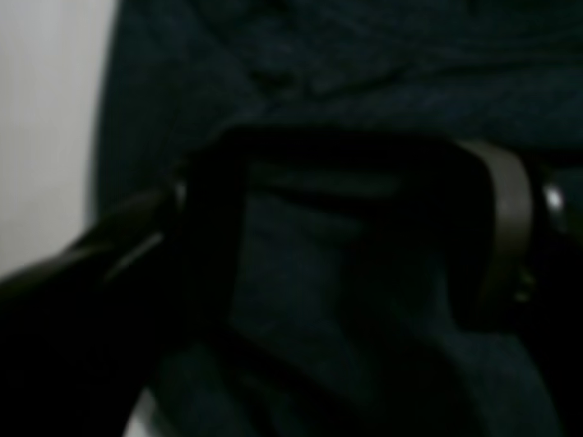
[request] is the point at (31,165) further away than 210 mm from cam
(Y/N)
[reply] N.
[request] Give me the direct distance from the point at (81,193) to the point at (145,44). Measure in millimeters.
[reply] 44 mm.
[request] What distance separates the point at (295,11) from the point at (297,60)? Measure in millimeters.
[reply] 13 mm.
[request] What's the camera's distance to the point at (521,23)? Measure in millimeters.
[reply] 119 mm.
